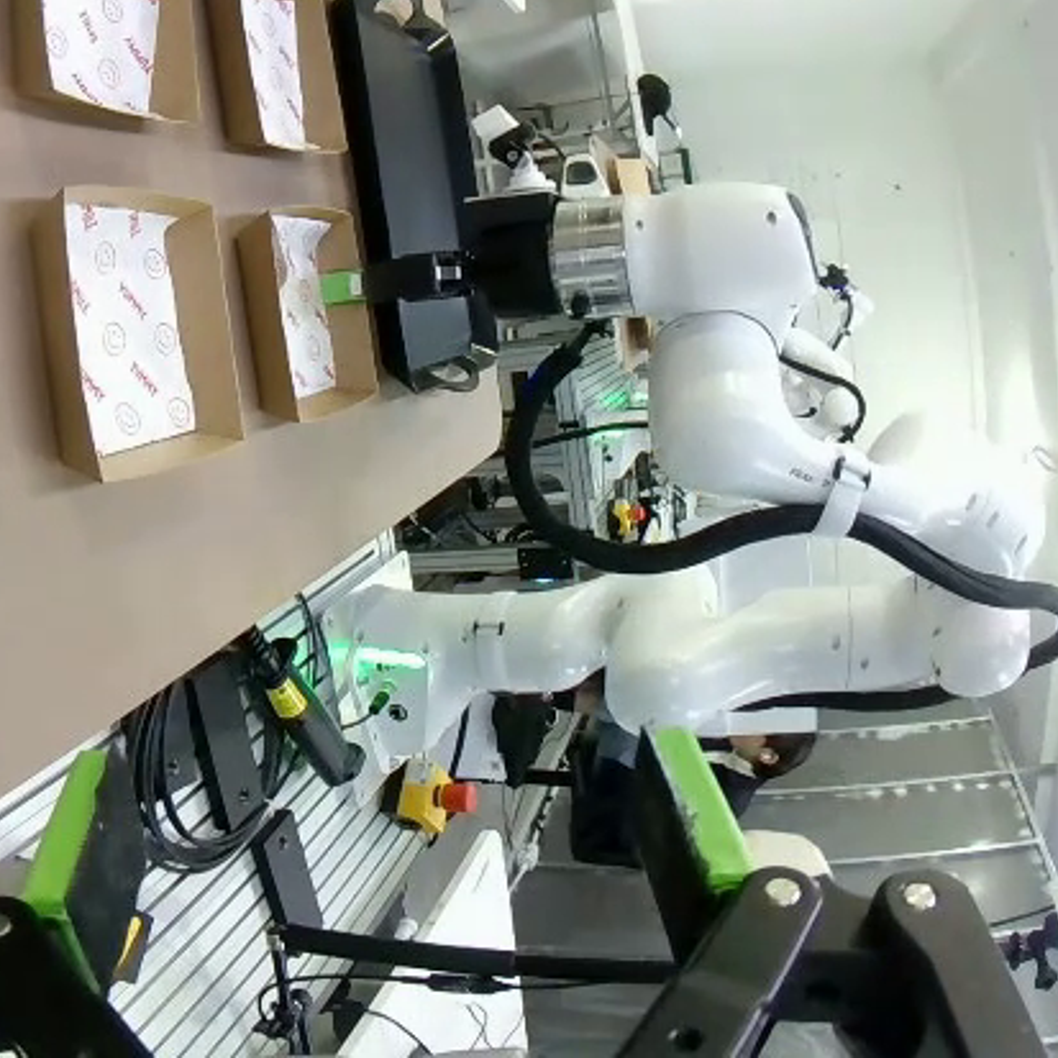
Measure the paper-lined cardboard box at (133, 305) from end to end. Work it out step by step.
True span ≈ 15.8 cm
Edges: (119, 187), (154, 471)
Apparent span = √((154 - 119)² + (471 - 187)²) = 286 px
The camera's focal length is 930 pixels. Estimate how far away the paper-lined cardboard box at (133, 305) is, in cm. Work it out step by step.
Depth = focal length · true span / apparent span = 930 · 15.8 / 286 = 51.4 cm
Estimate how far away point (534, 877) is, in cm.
403.0
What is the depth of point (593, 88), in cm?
402.7
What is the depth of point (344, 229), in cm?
74.3
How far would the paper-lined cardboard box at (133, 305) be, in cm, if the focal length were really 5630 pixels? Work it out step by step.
Depth = focal length · true span / apparent span = 5630 · 15.8 / 286 = 311.0 cm
